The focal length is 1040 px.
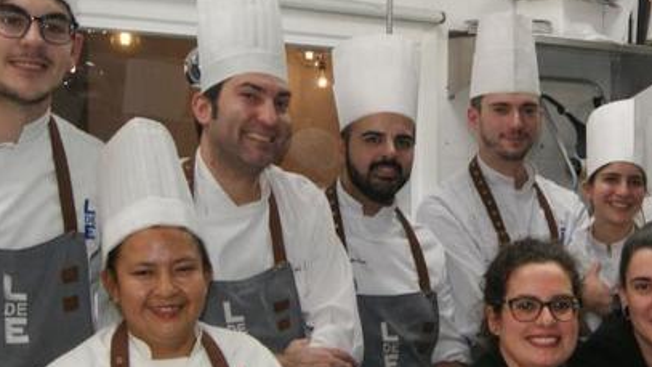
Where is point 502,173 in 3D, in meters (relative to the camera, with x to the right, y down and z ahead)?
(0.49, -0.03, 2.89)

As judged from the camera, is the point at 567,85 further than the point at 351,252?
Yes

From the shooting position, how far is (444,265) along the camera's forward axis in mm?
2672

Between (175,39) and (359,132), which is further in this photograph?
(175,39)

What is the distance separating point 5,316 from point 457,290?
118cm

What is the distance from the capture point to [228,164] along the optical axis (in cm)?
228

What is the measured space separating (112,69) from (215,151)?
1505 mm

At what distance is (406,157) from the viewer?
2619 millimetres

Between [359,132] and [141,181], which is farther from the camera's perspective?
[359,132]

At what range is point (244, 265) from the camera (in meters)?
2.27

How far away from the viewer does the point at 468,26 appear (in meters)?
3.98

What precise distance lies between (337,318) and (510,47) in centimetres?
108

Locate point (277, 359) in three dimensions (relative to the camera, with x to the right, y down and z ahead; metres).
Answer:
(-0.10, 0.35, 2.10)

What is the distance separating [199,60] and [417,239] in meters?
0.69

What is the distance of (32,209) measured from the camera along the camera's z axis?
82.6 inches

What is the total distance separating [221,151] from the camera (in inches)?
89.9

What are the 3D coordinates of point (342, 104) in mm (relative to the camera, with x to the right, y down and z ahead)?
(44, -202, 2731)

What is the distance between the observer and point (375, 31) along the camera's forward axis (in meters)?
4.07

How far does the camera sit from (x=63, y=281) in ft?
6.86

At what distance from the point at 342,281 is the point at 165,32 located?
162 cm

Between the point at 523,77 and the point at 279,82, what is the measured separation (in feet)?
3.05

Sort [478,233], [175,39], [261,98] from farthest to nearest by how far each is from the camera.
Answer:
[175,39], [478,233], [261,98]

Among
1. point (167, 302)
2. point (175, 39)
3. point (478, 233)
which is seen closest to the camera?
point (167, 302)
